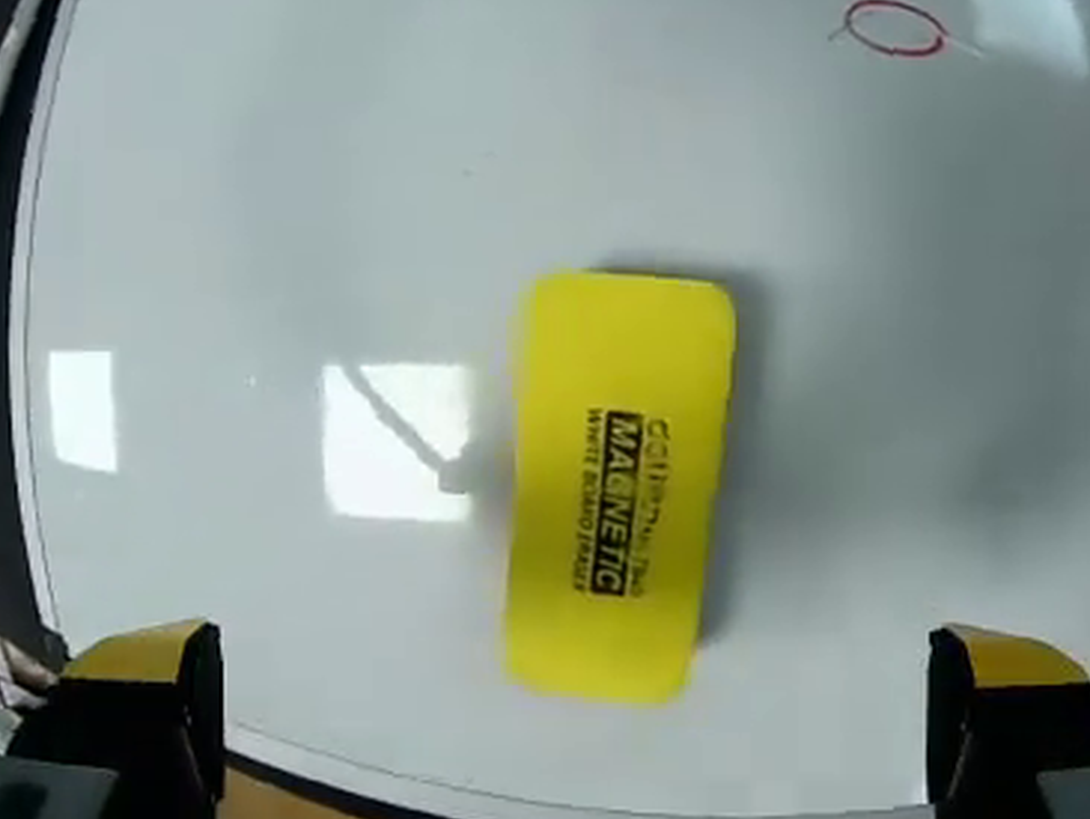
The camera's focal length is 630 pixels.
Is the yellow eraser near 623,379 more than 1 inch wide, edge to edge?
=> Yes
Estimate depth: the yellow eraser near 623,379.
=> The camera is separated from the yellow eraser near 623,379 by 5.7 inches.
